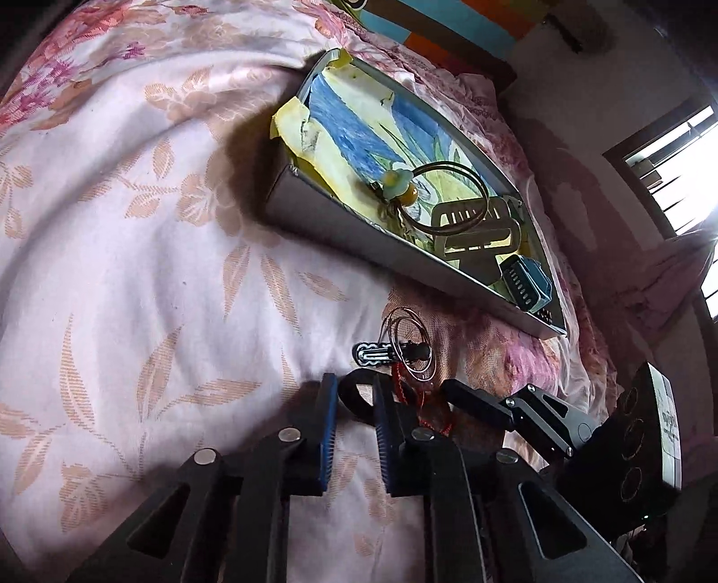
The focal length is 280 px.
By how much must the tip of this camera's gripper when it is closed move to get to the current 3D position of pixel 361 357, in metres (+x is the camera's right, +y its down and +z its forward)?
(0.004, -0.011, 0.014)

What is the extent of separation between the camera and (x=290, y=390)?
0.11 meters

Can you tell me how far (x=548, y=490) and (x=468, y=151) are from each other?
0.39 meters

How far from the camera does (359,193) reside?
0.16m

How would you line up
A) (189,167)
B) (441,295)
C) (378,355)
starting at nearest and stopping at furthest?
1. (189,167)
2. (378,355)
3. (441,295)

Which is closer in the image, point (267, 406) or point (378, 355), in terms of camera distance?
point (267, 406)

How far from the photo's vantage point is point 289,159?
9.5cm

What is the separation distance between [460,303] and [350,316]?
0.11 m

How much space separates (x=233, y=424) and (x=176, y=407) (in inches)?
0.85

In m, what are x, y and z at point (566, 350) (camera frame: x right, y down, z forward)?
(0.353, 0.063, 0.356)

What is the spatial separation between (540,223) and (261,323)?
950mm

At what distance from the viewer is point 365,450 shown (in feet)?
0.38

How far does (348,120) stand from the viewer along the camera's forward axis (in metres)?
0.20

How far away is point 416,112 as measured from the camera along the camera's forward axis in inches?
10.33

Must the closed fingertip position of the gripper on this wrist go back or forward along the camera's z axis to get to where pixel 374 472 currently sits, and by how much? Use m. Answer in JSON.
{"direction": "back", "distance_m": 0.019}

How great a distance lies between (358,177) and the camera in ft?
0.55

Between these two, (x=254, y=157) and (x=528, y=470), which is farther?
(x=254, y=157)

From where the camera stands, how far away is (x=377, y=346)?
155 mm

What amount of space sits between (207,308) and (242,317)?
14 millimetres

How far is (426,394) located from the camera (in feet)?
0.56

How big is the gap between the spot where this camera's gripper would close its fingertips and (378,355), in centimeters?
2.9

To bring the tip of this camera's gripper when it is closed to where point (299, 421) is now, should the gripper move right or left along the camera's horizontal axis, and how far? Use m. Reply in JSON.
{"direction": "left", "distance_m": 0.018}

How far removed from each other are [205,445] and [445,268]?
138 millimetres

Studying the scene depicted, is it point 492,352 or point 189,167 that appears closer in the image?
point 189,167

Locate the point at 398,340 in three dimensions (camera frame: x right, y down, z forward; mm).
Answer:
(27, 17, 169)

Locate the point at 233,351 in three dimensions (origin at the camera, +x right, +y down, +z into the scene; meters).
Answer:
(-0.044, 0.014, 0.092)

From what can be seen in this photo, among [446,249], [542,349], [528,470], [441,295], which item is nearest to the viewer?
[528,470]
